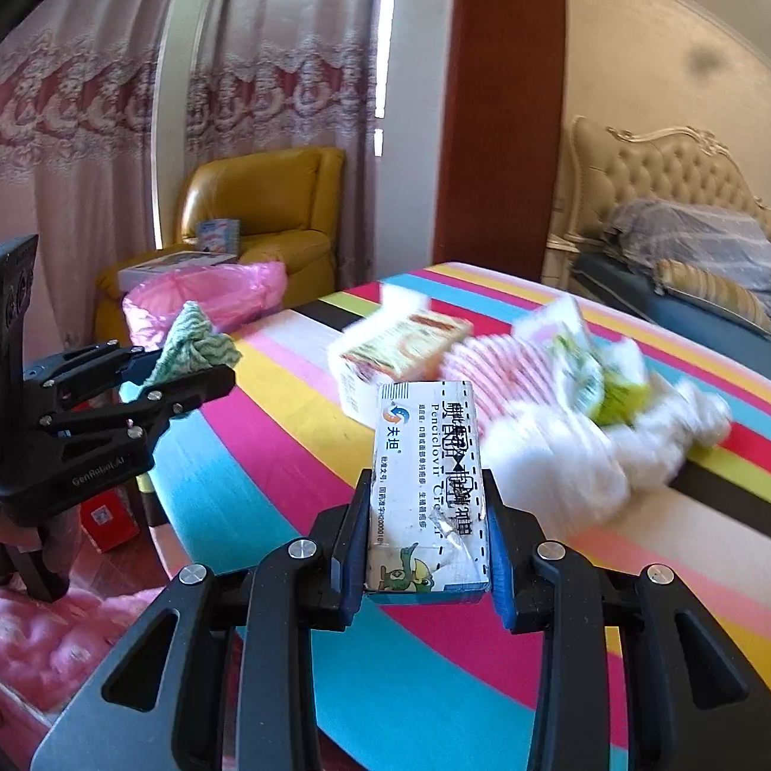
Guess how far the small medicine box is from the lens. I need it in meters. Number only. 0.104
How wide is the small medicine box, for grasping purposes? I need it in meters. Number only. 0.032
